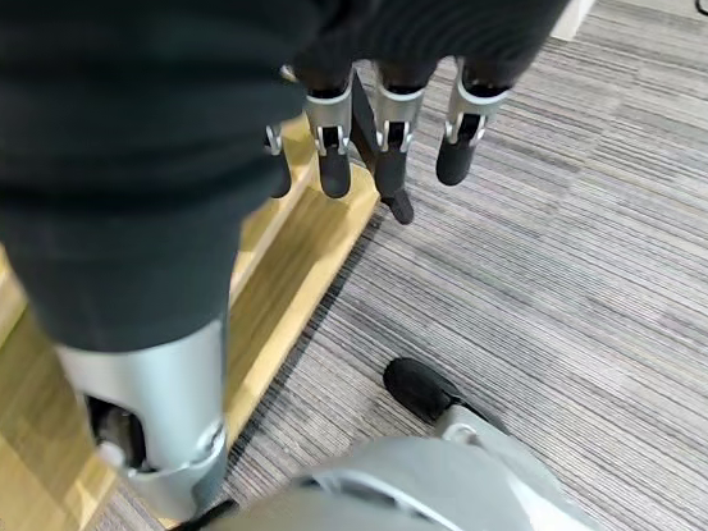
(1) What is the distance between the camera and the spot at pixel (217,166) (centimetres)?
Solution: About 4.8 cm from the camera.
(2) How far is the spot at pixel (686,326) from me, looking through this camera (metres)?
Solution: 0.517 m from the camera.
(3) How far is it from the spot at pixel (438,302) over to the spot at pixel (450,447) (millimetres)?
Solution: They're about 408 mm apart.
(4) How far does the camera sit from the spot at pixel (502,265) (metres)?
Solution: The camera is 0.576 m from the spot at pixel (502,265).
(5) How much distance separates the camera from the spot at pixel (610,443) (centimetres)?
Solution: Maybe 50.2 cm.
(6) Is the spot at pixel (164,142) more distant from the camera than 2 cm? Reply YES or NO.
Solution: YES
